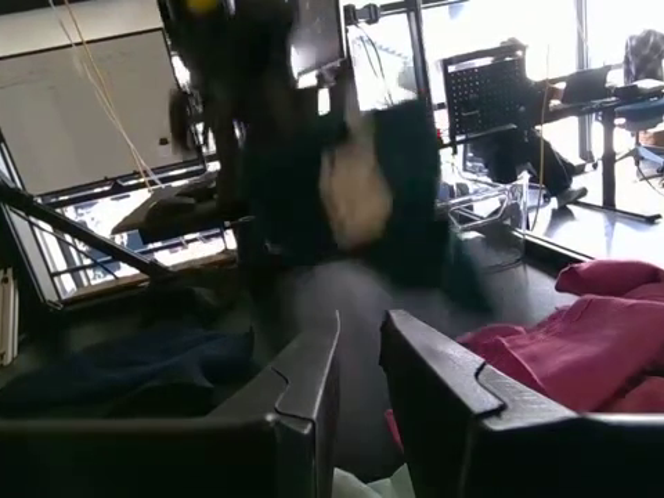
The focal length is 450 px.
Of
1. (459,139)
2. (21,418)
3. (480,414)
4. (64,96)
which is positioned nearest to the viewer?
(480,414)

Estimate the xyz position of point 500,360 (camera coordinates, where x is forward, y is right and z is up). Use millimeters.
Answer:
(339, 126, -84)

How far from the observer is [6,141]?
113.62 inches

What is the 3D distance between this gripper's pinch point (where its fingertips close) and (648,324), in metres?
0.283

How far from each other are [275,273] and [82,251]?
324 millimetres

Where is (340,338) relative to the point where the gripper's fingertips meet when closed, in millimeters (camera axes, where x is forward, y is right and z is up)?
(384, 1, -79)

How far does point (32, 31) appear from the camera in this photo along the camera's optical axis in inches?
117.68

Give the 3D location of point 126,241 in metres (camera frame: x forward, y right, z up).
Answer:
(1.117, -0.516, 0.019)

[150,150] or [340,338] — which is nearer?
[340,338]

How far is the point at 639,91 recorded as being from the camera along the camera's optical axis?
9.115 feet

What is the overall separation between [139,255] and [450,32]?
11.057 ft

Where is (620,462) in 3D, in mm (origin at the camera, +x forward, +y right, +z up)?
(36, 23, -17)

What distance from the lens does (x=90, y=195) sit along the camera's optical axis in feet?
10.211

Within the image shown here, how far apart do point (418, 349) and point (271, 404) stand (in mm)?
31

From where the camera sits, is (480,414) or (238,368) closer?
(480,414)

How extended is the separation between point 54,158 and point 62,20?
946mm

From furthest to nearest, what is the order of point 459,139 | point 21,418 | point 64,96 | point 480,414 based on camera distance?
point 64,96 > point 459,139 > point 21,418 > point 480,414

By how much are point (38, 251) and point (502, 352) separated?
0.707 m

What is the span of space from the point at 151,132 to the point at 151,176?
30.3 cm

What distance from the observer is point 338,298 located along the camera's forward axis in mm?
600

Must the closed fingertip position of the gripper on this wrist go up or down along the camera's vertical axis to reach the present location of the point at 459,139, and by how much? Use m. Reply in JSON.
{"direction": "up", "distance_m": 0.615}

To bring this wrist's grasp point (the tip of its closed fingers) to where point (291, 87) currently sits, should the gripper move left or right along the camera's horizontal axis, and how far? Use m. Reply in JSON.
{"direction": "left", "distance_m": 0.043}

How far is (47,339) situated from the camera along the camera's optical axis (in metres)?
0.659

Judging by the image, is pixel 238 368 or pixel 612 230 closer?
pixel 238 368

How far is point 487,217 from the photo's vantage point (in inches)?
23.73

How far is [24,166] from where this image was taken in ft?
9.697

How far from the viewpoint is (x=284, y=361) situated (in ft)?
0.247
